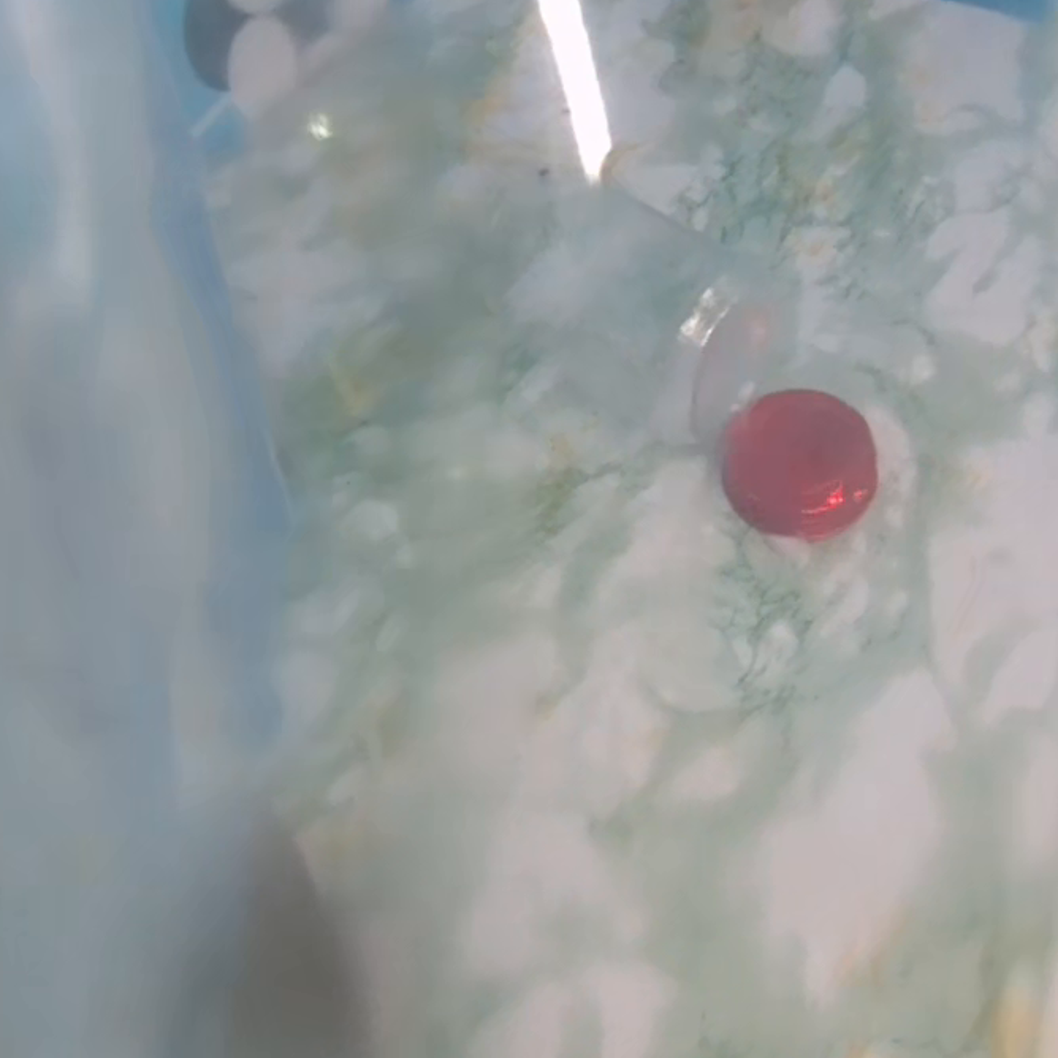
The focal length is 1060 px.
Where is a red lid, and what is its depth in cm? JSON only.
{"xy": [794, 442], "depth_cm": 43.1}
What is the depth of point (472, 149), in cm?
57.3
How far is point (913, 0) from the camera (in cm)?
62.0
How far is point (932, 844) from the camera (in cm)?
34.8
